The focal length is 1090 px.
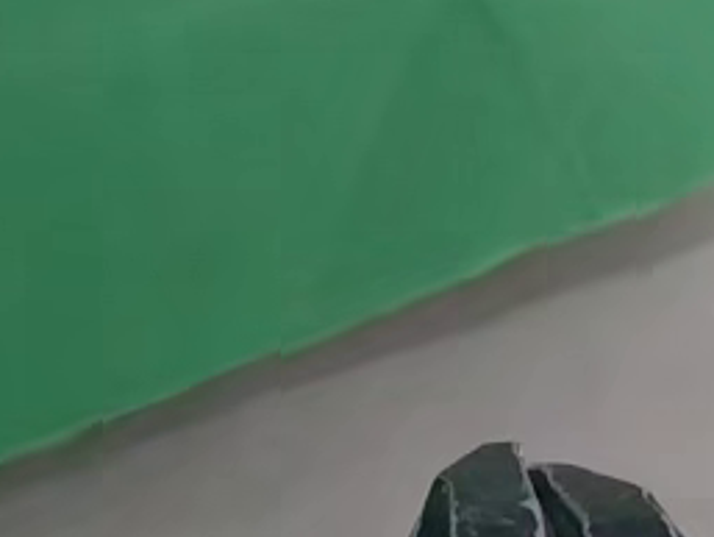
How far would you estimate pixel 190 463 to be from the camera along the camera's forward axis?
0.119 meters

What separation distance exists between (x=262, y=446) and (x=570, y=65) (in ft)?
0.200

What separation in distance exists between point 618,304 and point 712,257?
0.016m

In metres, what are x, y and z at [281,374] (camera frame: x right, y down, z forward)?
(-0.008, 0.012, 0.123)

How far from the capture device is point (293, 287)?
4.86 inches

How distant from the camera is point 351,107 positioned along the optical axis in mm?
134

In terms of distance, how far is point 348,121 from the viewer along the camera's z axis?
5.24 inches

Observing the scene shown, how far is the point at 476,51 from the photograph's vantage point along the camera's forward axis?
0.137 meters

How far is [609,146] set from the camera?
0.134 meters

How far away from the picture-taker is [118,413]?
4.63 inches

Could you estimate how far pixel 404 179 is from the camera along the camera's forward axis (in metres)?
0.130

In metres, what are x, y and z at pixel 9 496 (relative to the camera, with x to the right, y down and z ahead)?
(-0.035, 0.024, 0.114)

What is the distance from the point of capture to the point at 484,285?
0.129m

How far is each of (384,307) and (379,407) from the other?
12 millimetres

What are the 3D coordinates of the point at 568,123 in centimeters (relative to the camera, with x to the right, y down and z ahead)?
(2.6, -1.8, 13.4)
